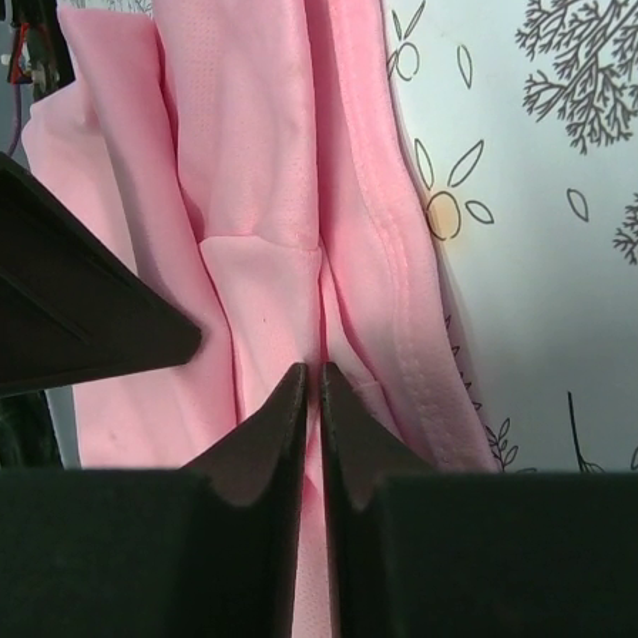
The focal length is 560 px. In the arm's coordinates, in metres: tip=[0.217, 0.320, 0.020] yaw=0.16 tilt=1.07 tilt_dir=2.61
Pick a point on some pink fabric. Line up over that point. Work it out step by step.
Pink fabric: at (221, 138)
Where the gripper would land: (312, 374)
Offset right in the image ≈ -0.038 m
Offset up in the image ≈ 0.060 m
Image right, in the arm's axes = (cos(yaw), sin(yaw)) = (cos(0.16), sin(0.16)) = (0.987, 0.159)
Image up, in the arm's axes = (-sin(yaw), cos(yaw)) = (-0.159, 0.987)
Move = offset right * image right + offset up * image up = -0.038 * (0.987, 0.159) + 0.060 * (-0.159, 0.987) = (-0.047, 0.053) m
Target = tip + move = (0.217, 0.320) + (-0.047, 0.053) = (0.170, 0.373) m
Length of the move = sqrt((-0.047)^2 + 0.053^2) = 0.071 m
Lined up before the move (within 0.02 m)? 0.071 >= 0.02, so no
